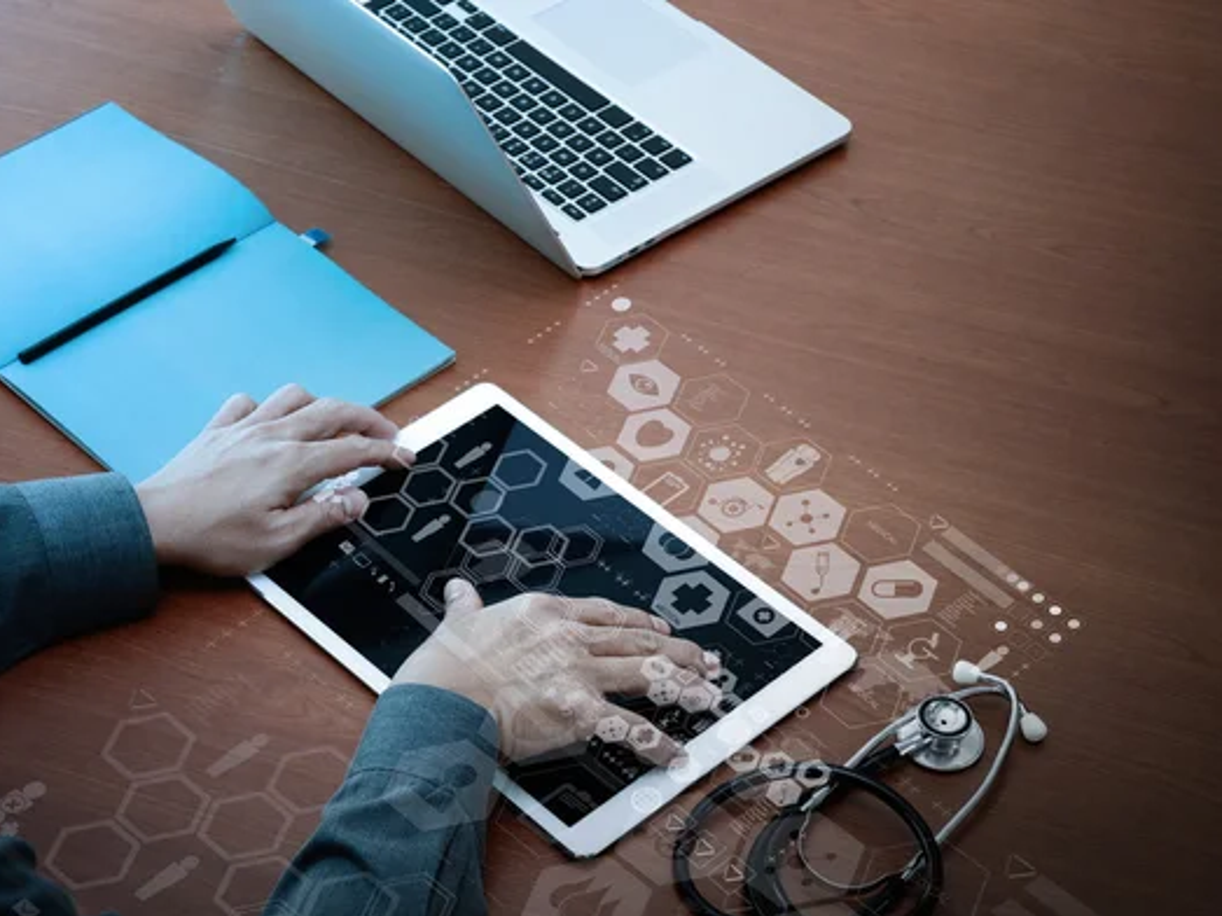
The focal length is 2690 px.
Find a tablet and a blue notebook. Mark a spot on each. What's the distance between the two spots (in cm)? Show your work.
Tablet: at (566, 550), depth: about 147.3 cm
Blue notebook: at (132, 288), depth: about 159.3 cm
Gap in the image plane: about 29.6 cm
Depth gap = 159.3 - 147.3 = 12.0 cm
Straight-line distance = sqrt(gap in the image plane^2 + depth gap^2) = sqrt(29.6^2 + 12.0^2) = 31.9 cm
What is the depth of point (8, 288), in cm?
158.5
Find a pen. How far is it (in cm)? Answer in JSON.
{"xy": [122, 304], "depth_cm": 159.3}
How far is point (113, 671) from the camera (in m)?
1.43
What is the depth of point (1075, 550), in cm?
147.8
